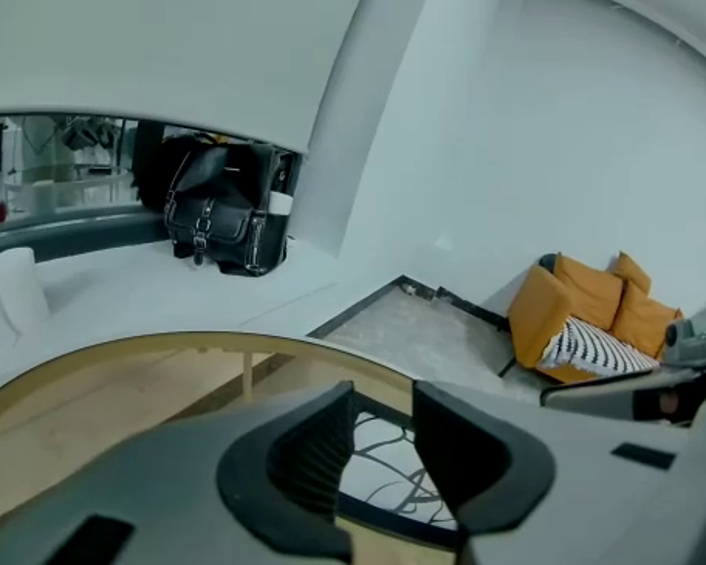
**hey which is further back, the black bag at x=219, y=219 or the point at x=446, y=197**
The point at x=446, y=197.

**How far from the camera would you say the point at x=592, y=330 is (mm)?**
~838 millimetres.

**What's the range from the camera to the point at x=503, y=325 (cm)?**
~145.8 centimetres.

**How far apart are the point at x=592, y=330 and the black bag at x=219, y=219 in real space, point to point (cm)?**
~160.4 centimetres.

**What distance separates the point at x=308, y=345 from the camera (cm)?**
~29.7 centimetres.

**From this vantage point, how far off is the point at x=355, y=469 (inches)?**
~6.4 inches.

